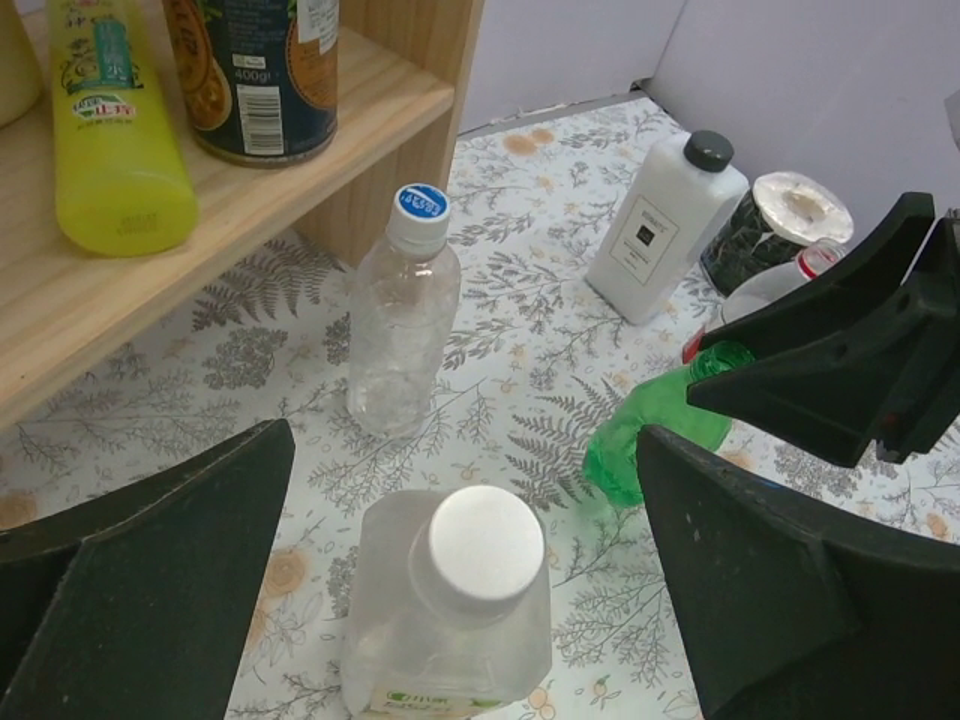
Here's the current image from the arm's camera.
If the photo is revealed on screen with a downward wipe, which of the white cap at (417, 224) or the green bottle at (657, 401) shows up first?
the white cap
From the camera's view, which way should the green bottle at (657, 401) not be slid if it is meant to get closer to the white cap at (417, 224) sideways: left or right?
right
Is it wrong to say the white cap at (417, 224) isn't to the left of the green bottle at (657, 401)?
yes
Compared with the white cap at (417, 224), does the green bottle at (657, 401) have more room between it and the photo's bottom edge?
no
